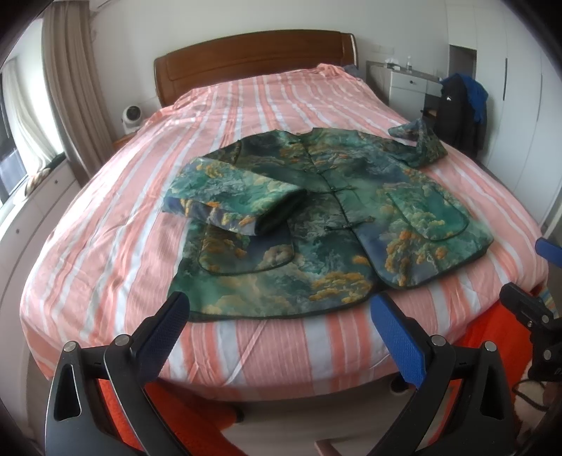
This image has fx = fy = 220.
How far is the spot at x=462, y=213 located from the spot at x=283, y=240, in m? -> 0.353 meters.
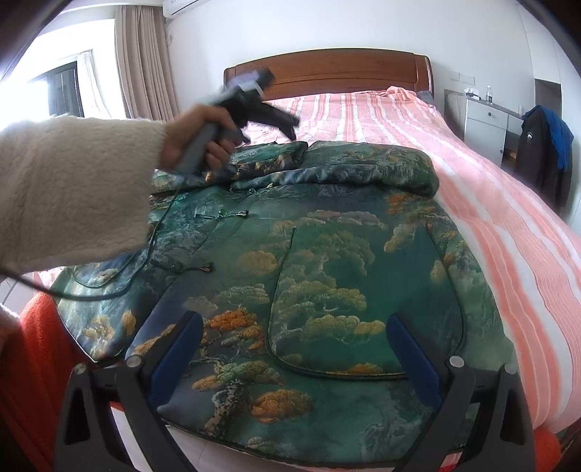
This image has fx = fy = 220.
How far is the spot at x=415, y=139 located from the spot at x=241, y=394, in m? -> 0.853 meters.
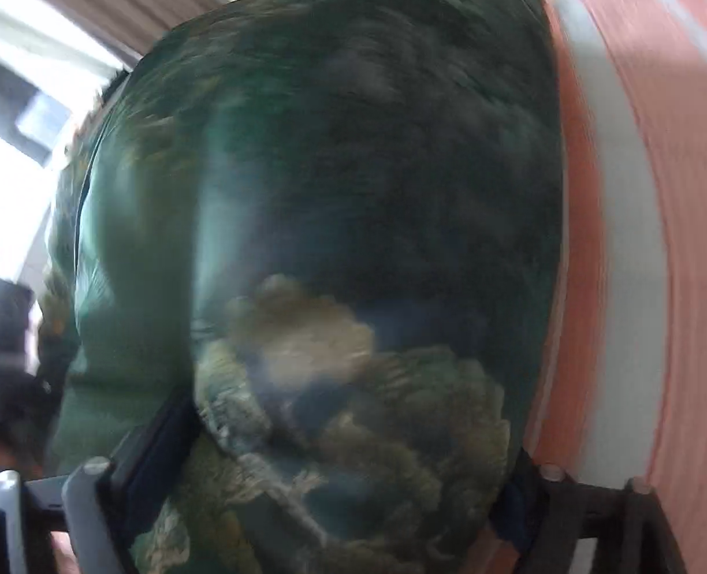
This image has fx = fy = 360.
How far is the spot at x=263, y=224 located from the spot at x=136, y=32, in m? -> 2.248 meters.
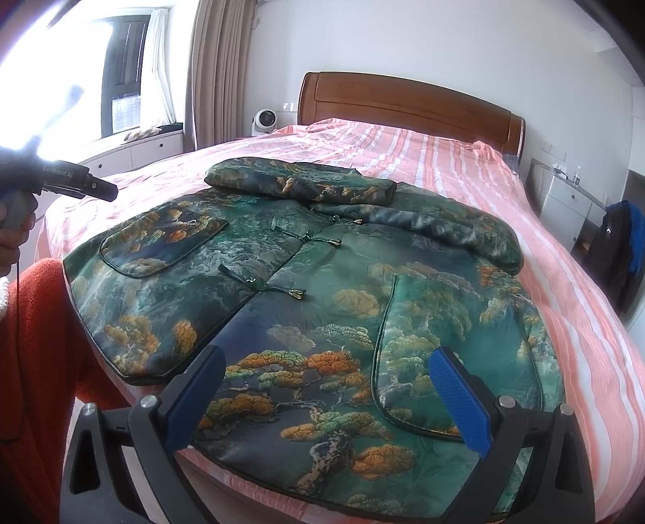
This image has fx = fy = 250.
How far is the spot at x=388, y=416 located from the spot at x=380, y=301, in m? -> 0.094 meters.
